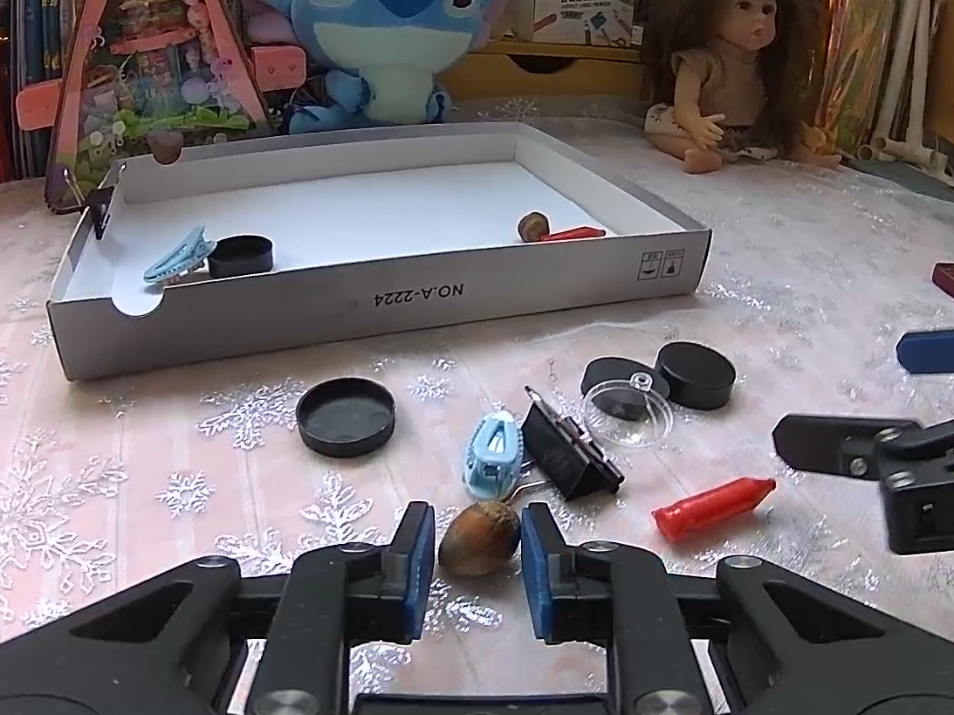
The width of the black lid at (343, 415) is 33 millimetres.
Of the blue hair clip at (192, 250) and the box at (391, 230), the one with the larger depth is the box.
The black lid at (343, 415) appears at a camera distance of 215 millimetres.
